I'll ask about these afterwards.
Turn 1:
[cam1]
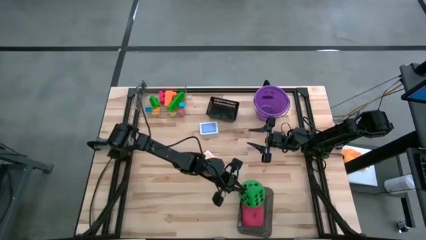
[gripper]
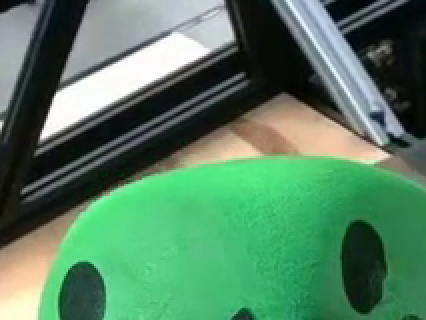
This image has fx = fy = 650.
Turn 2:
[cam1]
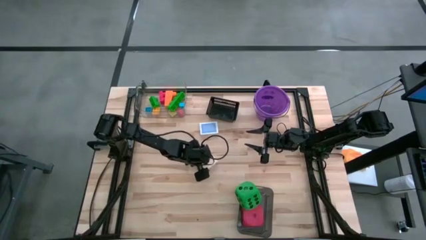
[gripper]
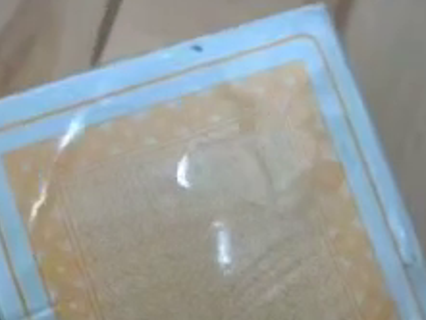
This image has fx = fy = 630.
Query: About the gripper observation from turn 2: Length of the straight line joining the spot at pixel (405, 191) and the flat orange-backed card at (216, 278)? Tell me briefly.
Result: About 1.9 inches.
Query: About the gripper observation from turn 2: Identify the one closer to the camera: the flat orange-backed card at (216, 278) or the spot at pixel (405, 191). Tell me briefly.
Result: The flat orange-backed card at (216, 278).
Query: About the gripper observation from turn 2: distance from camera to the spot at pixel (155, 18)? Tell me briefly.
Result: Roughly 4.7 inches.
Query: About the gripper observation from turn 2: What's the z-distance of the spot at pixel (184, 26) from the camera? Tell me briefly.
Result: Its depth is about 4.7 inches.
